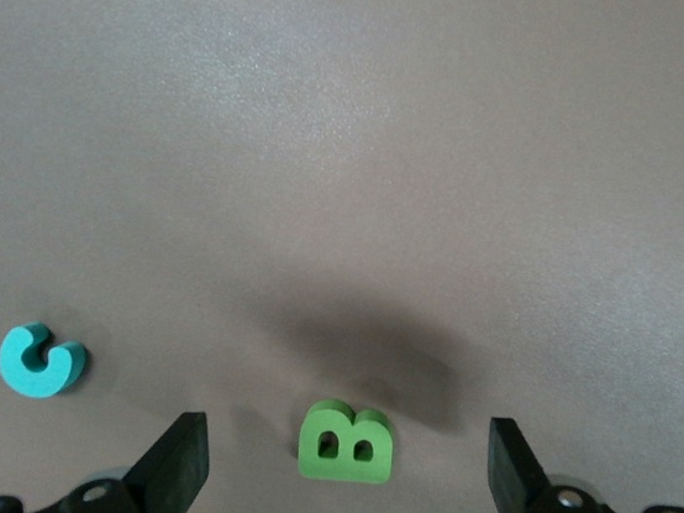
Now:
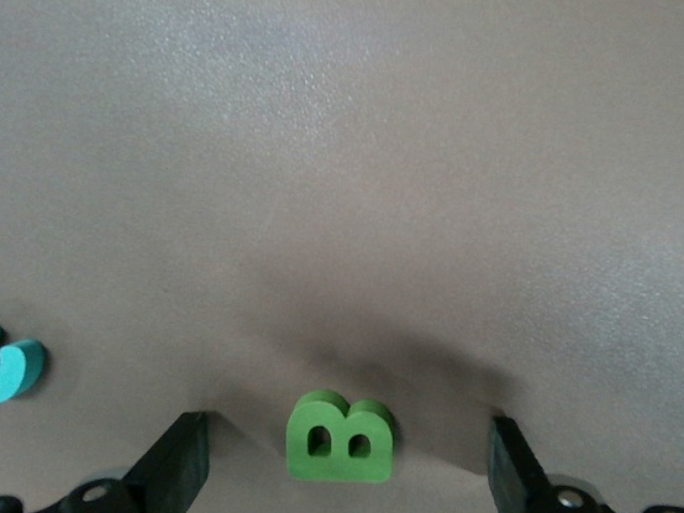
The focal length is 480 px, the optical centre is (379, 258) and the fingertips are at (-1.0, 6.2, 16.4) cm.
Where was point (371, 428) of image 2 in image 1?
[374, 434]
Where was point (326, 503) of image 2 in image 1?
[331, 500]
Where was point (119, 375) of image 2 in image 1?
[152, 377]
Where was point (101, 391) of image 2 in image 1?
[136, 391]
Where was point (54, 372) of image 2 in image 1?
[94, 372]
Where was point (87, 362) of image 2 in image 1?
[124, 365]
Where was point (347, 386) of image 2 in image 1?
[355, 395]
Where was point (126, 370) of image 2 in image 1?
[159, 373]
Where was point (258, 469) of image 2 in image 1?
[272, 467]
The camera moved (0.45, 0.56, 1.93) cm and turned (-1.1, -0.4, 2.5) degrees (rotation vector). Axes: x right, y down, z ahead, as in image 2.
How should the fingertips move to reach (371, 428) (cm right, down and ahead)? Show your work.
Match in image 1: (374, 434)
Lens distortion: small
Corrected for the turn = (374, 434) rotated by (1.1, 0.4, -2.5) degrees = (385, 424)
Parallax in x = 385 - 371 = 14 px
Pixels from centre = 385 - 379 = 6 px
Depth = (focal length * move right - pixels from centre * move ahead) / parallax = (480 * 0.45 - 6 * 1.93) / 14 = (216 - 11.58) / 14 = 204.42 / 14 = 14.6 cm
Right of the camera = (x - centre x) * depth / focal length = (371 - 379) * 14.6 / 480 = -0.2 cm
Down from the camera = (y - centre y) * depth / focal length = (428 - 258) * 14.6 / 480 = 5.2 cm
Offset = (right, down, depth) - fingertips = (-0.2, 5.2, 14.6) - (-1.0, 6.2, 16.4) = (0.8, -1.0, -1.8) cm
If I closed now, would that point be between the fingertips? maybe
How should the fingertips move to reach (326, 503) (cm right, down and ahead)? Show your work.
Match in image 1: (331, 500)
Lens distortion: small
Corrected for the turn = (331, 500) rotated by (1.1, 0.4, -2.5) degrees = (345, 490)
Parallax in x = 345 - 326 = 19 px
Pixels from centre = 345 - 379 = -34 px
Depth = (focal length * move right - pixels from centre * move ahead) / parallax = (480 * 0.45 - (-34) * 1.93) / 19 = (216 - (-65.62)) / 19 = 281.62 / 19 = 14.8 cm
Right of the camera = (x - centre x) * depth / focal length = (326 - 379) * 14.8 / 480 = -1.6 cm
Down from the camera = (y - centre y) * depth / focal length = (503 - 258) * 14.8 / 480 = 7.6 cm
Offset = (right, down, depth) - fingertips = (-1.6, 7.6, 14.8) - (-1.0, 6.2, 16.4) = (-0.6, 1.4, -1.6) cm
If I closed now, would that point be between the fingertips? maybe
